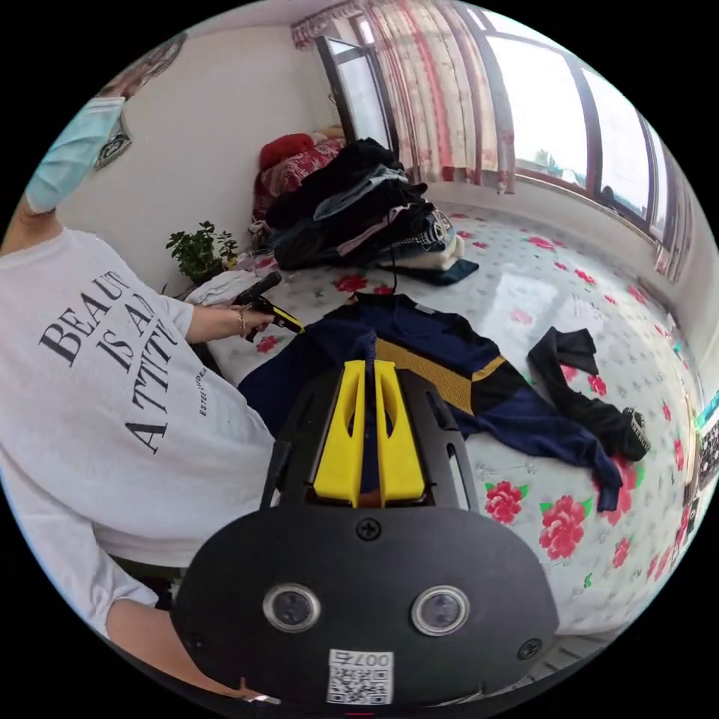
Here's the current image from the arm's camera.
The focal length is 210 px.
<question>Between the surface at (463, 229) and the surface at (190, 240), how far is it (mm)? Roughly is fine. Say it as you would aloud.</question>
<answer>one thousand nine hundred fifteen millimetres</answer>
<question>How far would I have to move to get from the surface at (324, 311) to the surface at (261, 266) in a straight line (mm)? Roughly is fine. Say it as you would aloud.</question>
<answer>nine hundred twenty-seven millimetres</answer>
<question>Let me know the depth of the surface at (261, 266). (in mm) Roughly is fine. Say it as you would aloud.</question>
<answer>one thousand three hundred sixty-seven millimetres</answer>
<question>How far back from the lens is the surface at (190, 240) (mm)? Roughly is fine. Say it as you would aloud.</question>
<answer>one thousand five millimetres</answer>
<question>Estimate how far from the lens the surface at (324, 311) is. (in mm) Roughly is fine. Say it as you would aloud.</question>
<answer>eight hundred forty-seven millimetres</answer>
